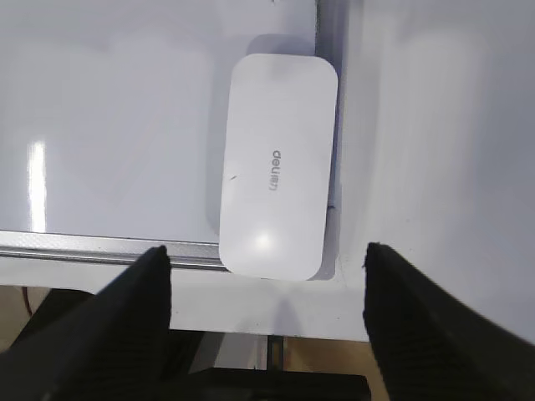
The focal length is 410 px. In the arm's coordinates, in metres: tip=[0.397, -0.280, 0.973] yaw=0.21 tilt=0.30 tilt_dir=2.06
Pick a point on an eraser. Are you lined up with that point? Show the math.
Eraser: pixel (276, 158)
Spot straight below the gripper: (278, 201)
Error right in the image: about -0.001 m
Error up in the image: about 0.025 m
Image right, in the arm's axes = (cos(yaw), sin(yaw)) = (cos(0.21), sin(0.21)) = (0.978, 0.208)
Image up, in the arm's axes = (-sin(yaw), cos(yaw)) = (-0.208, 0.978)
Move = error right * image right + error up * image up = -0.001 * (0.978, 0.208) + 0.025 * (-0.208, 0.978) = (-0.006, 0.024) m
Target = tip + move = (0.397, -0.280) + (-0.006, 0.024) = (0.391, -0.256) m
Distance to move = sqrt((-0.006)^2 + 0.024^2) = 0.025 m
Lined up (within 0.02 m)? 0.025 >= 0.02, so no
